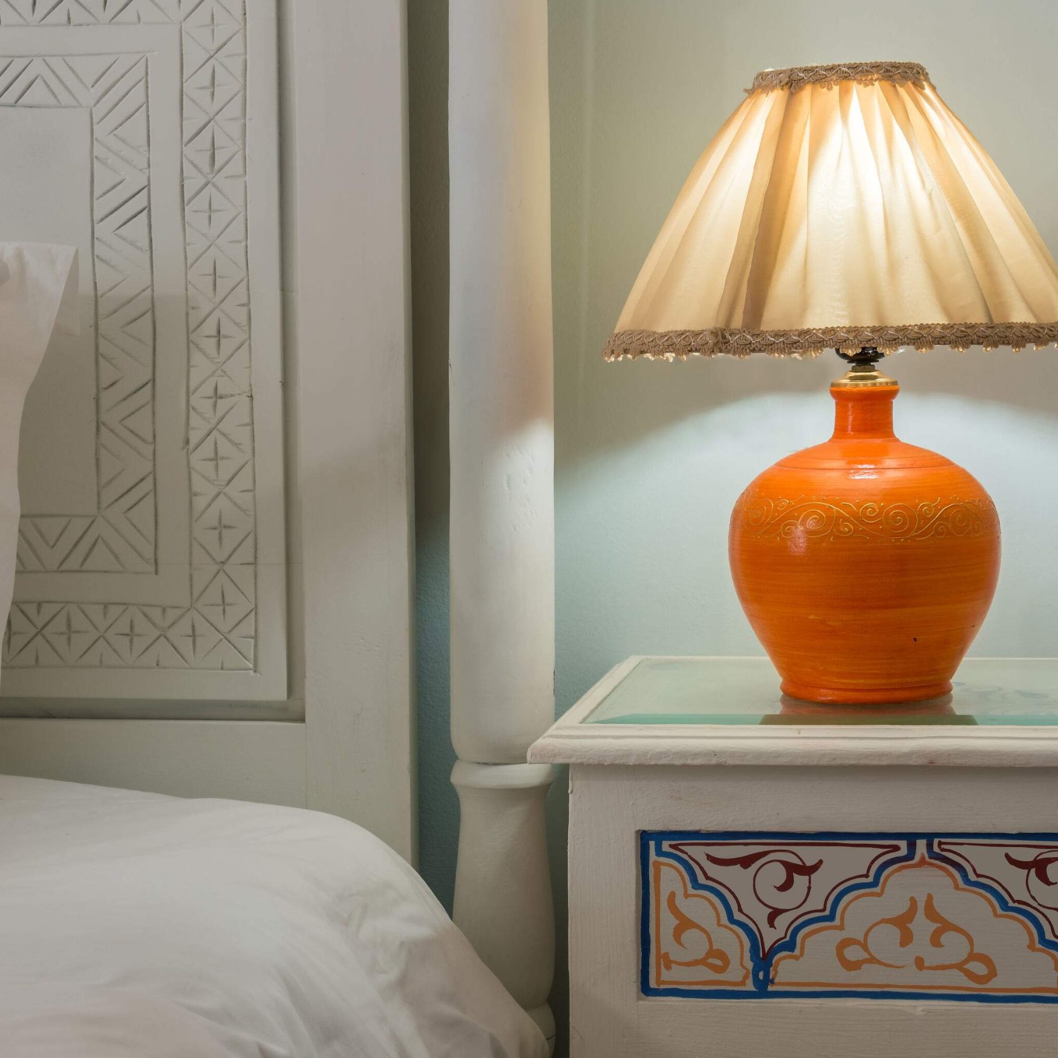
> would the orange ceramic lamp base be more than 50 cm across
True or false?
false
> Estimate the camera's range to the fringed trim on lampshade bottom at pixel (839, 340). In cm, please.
144 cm
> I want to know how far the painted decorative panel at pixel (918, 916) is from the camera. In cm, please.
144 cm
